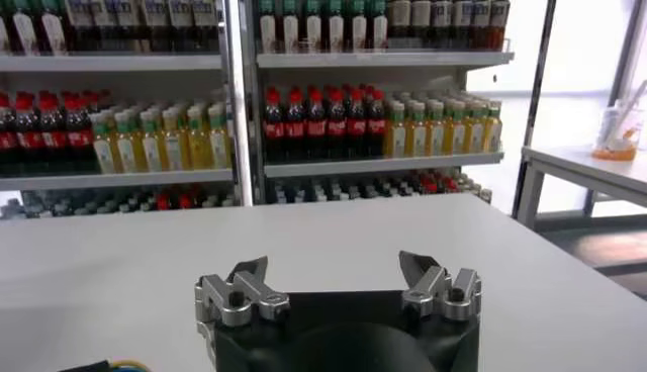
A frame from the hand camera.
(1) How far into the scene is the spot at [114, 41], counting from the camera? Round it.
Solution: 1.02m.
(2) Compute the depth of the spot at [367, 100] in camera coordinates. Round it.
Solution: 1.17m.
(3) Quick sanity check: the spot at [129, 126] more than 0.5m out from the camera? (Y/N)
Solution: Y.
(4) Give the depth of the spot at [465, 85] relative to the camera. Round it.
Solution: 1.51m.
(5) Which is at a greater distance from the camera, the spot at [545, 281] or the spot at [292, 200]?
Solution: The spot at [292, 200].
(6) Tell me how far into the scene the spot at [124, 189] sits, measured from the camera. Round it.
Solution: 1.35m.
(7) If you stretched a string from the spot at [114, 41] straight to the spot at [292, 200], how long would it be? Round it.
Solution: 0.77m.
